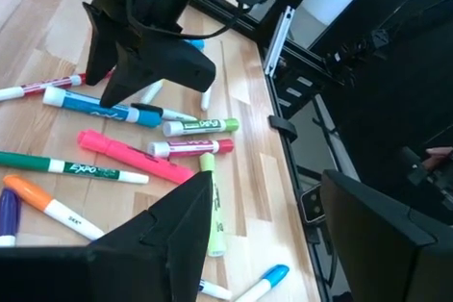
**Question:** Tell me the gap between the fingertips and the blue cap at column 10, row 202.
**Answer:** 22.2 centimetres

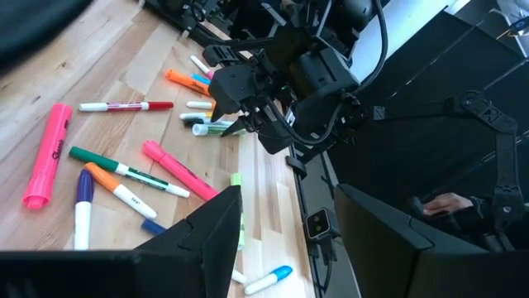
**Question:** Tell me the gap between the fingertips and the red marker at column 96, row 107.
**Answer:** 31.9 centimetres

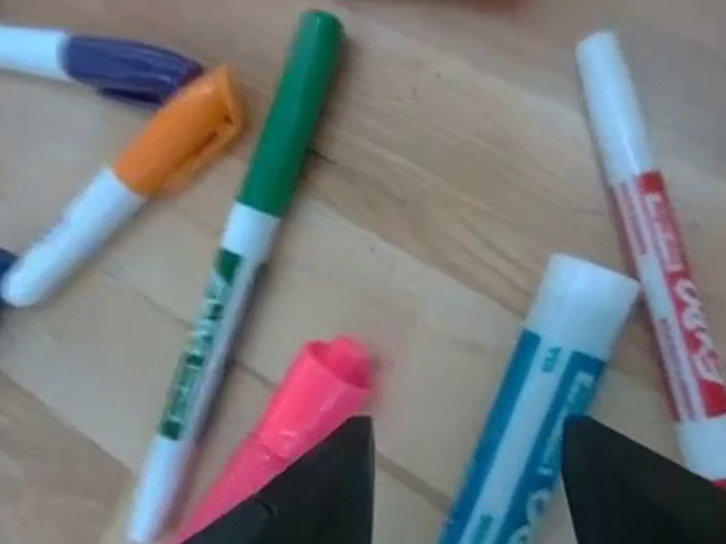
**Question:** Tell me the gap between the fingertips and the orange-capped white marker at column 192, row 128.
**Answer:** 10.0 centimetres

